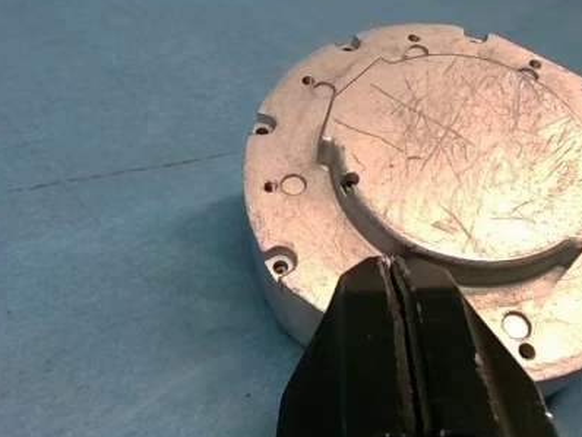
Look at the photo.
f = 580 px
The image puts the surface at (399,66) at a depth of 12.8 centimetres.
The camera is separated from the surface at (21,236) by 14.0 centimetres.
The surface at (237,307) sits 14.0 centimetres from the camera.
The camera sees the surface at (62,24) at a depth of 20.8 centimetres.
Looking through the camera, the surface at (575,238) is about 10.8 centimetres away.
